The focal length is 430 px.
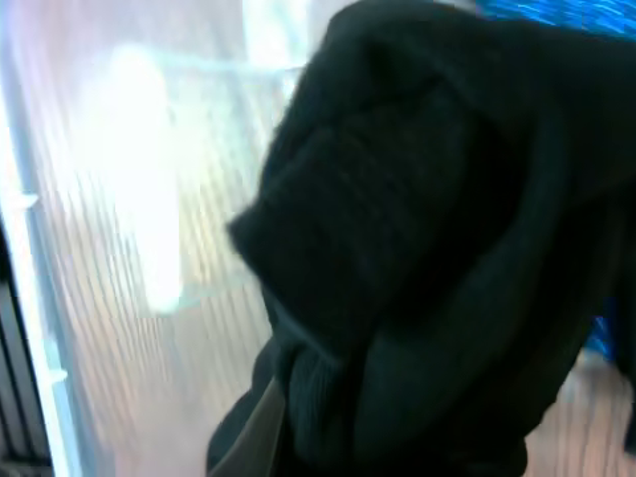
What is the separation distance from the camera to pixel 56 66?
27.0cm

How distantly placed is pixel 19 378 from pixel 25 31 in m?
0.248

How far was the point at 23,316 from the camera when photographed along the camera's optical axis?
31.5cm

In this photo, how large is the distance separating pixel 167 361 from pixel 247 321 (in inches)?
2.76

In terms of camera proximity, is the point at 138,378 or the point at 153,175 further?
the point at 138,378

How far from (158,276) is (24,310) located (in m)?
0.120

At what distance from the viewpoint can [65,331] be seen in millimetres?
314

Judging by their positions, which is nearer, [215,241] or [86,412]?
[215,241]

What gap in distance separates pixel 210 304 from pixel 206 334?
0.022 m

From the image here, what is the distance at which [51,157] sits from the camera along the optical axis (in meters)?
0.285

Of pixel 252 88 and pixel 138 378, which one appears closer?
pixel 252 88

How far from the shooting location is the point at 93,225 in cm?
28.6

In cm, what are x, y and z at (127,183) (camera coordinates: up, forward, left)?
(3.4, 26.9, 11.9)

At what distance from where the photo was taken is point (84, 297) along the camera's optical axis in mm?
302

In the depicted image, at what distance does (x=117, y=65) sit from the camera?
25.5cm

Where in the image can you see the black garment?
(432, 265)

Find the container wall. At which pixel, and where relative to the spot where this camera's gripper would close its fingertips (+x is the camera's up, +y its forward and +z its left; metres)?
[23, 265], offset (0.015, 0.212, 0.211)

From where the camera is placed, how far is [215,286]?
268mm

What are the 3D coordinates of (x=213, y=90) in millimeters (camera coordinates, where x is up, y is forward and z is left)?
(82, 239, 58)
